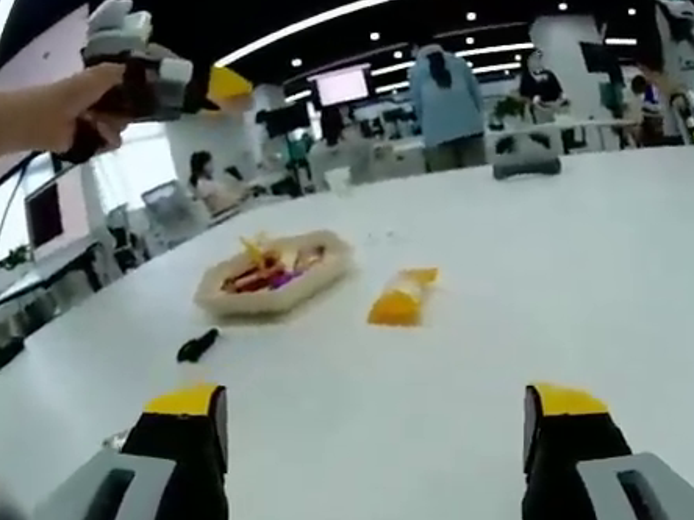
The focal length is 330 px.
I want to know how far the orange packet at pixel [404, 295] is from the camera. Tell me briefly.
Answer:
About 27.0 centimetres.
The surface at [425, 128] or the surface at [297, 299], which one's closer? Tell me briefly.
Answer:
The surface at [297, 299], I think.
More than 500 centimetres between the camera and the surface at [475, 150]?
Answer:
No.
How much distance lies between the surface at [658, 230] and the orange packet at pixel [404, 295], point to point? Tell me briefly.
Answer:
Looks like 31.7 centimetres.
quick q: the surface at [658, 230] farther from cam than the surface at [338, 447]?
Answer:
Yes.
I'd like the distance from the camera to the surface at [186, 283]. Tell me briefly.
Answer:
Estimated at 53.9 centimetres.
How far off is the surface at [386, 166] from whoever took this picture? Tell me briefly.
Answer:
The surface at [386, 166] sits about 269.4 centimetres away.
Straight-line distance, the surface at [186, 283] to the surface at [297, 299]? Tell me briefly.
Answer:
Looks like 30.4 centimetres.
